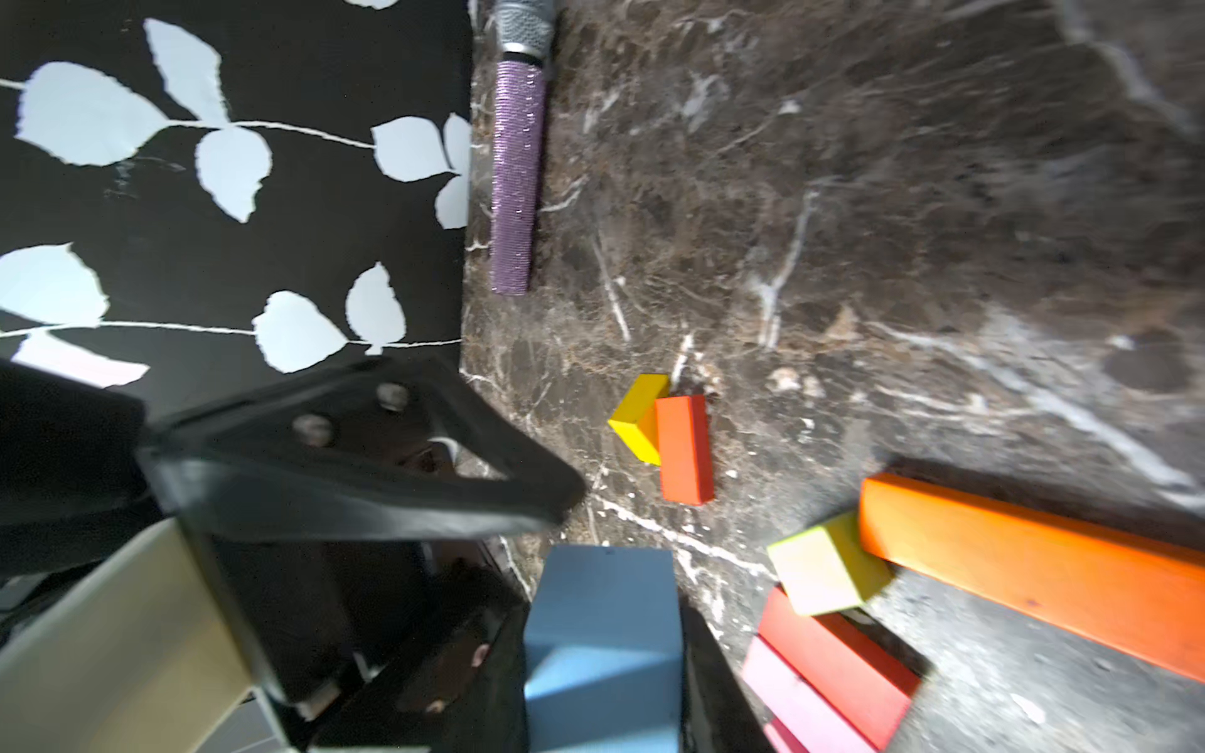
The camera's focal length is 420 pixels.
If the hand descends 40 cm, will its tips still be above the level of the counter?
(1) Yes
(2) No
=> 2
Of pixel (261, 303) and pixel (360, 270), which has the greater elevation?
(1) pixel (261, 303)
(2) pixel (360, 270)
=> 1
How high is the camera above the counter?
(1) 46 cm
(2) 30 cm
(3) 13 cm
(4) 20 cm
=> 4
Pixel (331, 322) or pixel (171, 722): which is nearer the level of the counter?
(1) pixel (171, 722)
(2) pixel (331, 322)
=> 2
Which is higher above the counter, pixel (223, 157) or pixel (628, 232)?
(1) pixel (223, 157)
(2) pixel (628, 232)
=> 1
